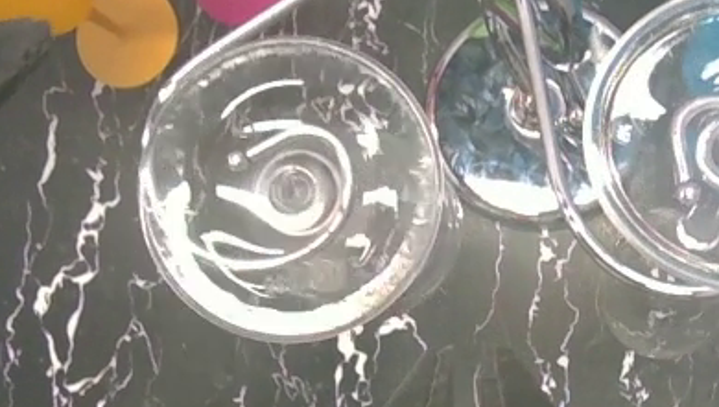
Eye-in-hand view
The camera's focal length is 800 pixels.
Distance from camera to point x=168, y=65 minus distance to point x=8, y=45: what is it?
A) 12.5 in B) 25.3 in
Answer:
A
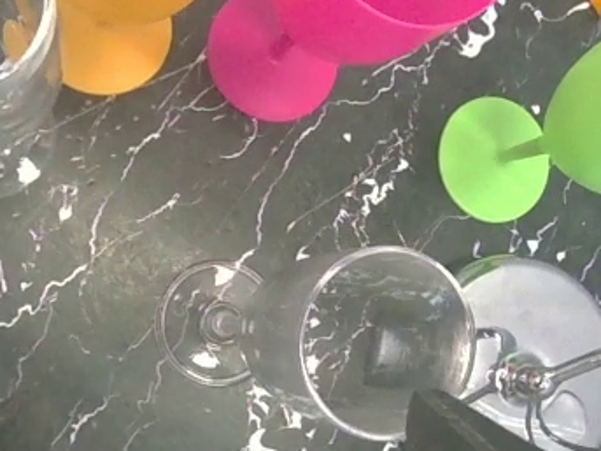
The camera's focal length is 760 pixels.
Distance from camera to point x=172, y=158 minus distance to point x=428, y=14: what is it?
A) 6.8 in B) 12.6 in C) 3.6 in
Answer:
C
